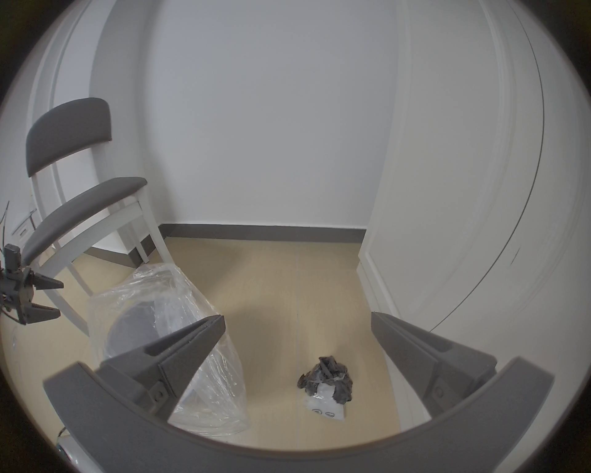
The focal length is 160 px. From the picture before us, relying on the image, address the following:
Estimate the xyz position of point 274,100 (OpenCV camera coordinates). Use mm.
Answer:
(-78, -508, 478)

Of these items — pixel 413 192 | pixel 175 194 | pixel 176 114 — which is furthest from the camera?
pixel 175 194

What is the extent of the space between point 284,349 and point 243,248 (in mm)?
510

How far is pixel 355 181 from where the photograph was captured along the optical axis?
2.146 ft

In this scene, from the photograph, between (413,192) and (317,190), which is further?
(317,190)

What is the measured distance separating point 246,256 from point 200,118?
2.107 feet

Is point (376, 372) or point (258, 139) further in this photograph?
point (258, 139)

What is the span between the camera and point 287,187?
678 mm

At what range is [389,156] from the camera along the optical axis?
38.7 centimetres

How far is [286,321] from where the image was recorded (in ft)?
1.56

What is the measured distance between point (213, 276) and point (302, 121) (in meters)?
0.71

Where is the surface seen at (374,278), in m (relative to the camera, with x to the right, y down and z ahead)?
(0.253, 0.134, 0.473)

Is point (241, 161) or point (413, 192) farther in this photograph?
point (241, 161)

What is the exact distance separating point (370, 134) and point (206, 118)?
26.34 inches

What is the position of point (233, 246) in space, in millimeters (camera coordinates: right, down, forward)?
(-317, 46, 784)

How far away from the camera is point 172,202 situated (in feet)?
2.29

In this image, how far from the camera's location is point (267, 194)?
0.69 m

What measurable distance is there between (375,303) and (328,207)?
45.4cm

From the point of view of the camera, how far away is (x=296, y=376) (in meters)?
0.34

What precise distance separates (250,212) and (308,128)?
451 mm

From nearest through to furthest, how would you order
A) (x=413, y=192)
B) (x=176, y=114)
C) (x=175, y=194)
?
(x=413, y=192), (x=176, y=114), (x=175, y=194)

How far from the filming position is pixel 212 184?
65.9 cm

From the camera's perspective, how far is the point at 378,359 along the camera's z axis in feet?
1.21
